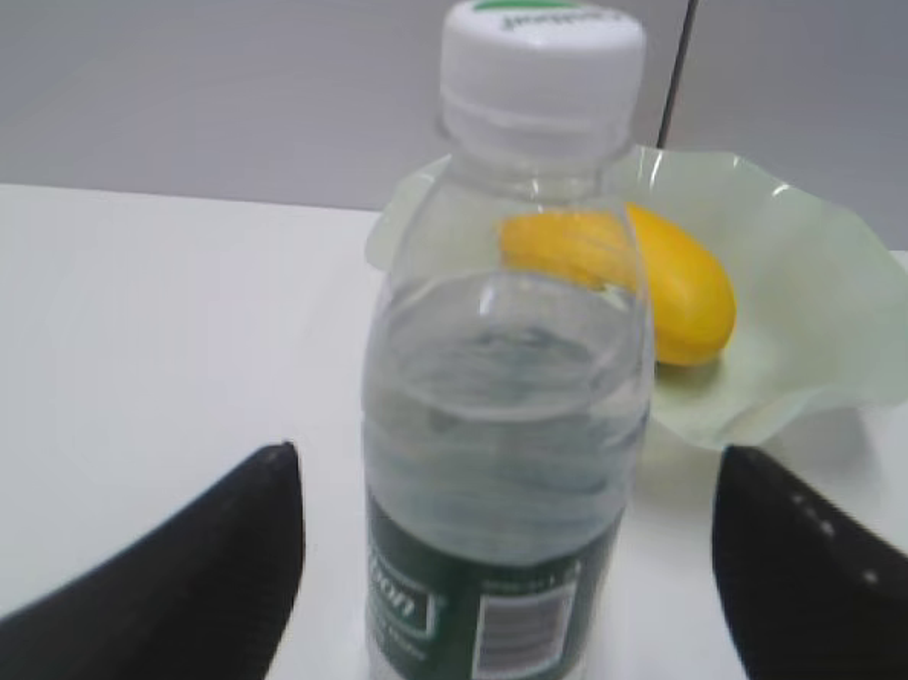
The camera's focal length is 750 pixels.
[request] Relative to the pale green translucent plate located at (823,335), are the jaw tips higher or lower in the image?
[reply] Lower.
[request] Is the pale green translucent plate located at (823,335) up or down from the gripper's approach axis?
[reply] Down.
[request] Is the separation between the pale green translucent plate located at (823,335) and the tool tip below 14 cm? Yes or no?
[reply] No.
